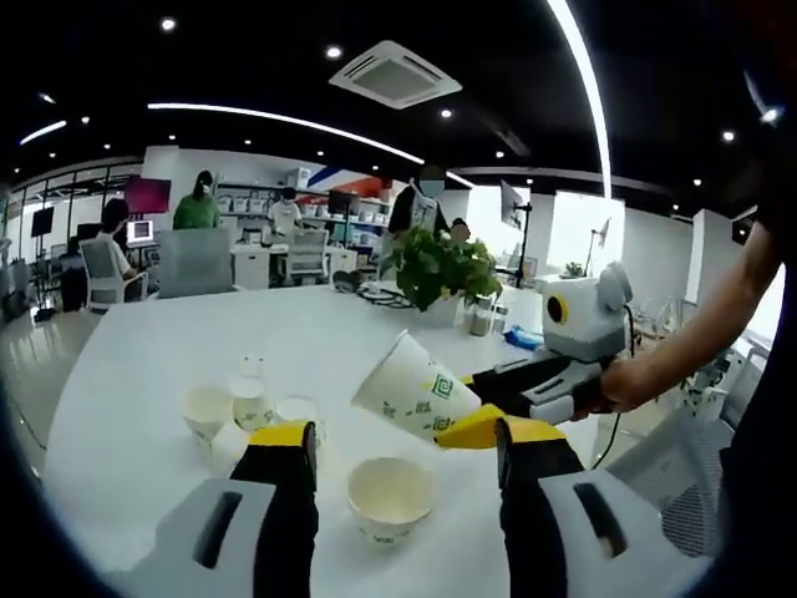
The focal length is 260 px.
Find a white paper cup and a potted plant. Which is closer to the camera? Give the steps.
White paper cup: at (391, 495), depth ≈ 17.2 cm
Potted plant: at (441, 270), depth ≈ 76.0 cm
Compare the depths: 17.2 < 76.0
Closer: white paper cup
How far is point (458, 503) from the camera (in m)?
0.233
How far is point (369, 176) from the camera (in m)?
6.260
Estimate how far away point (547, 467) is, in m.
0.061
